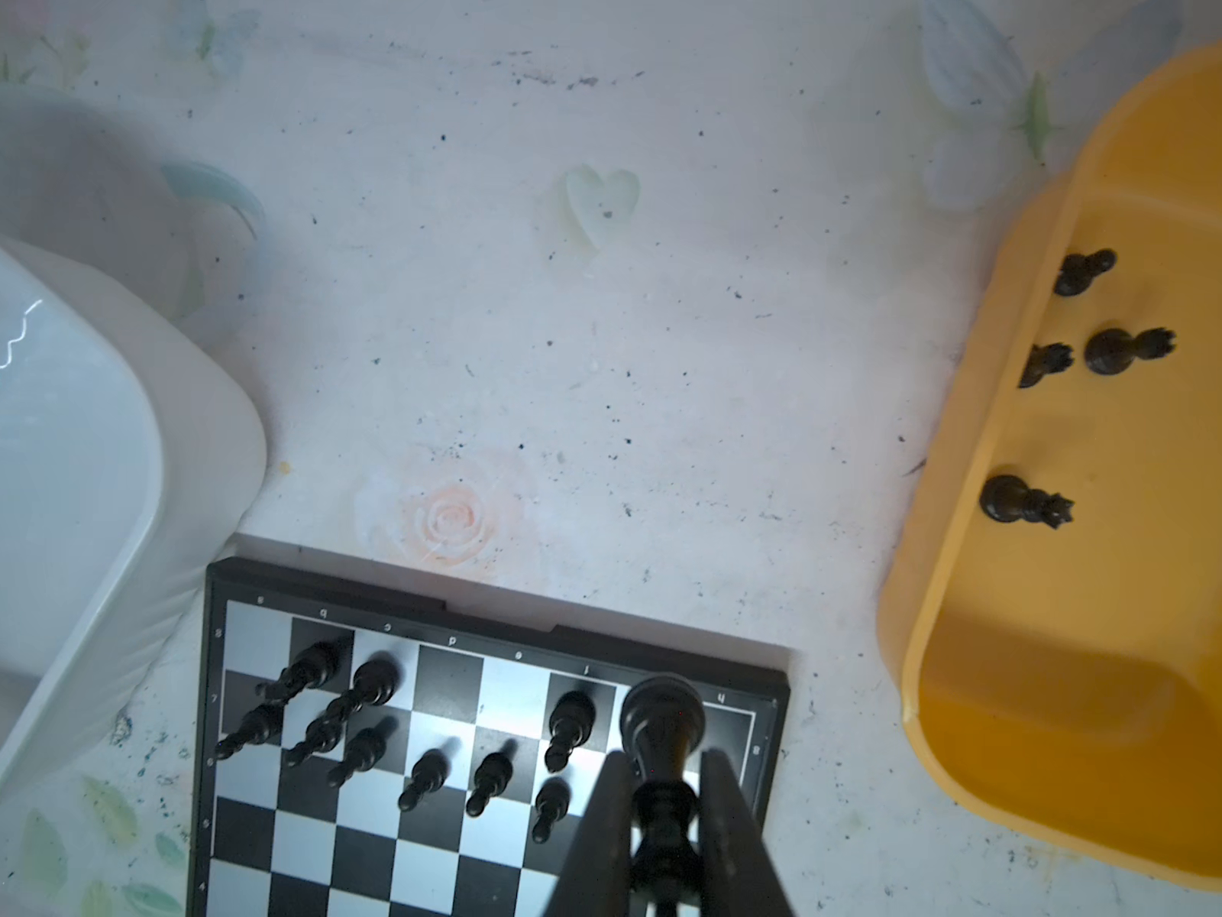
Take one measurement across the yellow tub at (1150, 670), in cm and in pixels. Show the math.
Real size ≈ 24.3 cm
Edges: (1145, 81), (1145, 872)
Size in the image = 872 - 81 = 791 px
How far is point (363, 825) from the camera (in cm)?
25.3
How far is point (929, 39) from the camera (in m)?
0.217
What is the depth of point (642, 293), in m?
0.235
